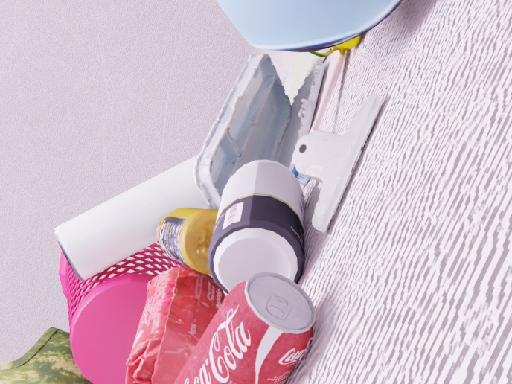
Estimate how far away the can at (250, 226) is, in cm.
50.5
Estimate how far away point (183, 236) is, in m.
0.61
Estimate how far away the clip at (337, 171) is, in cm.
47.4
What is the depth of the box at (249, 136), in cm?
70.1
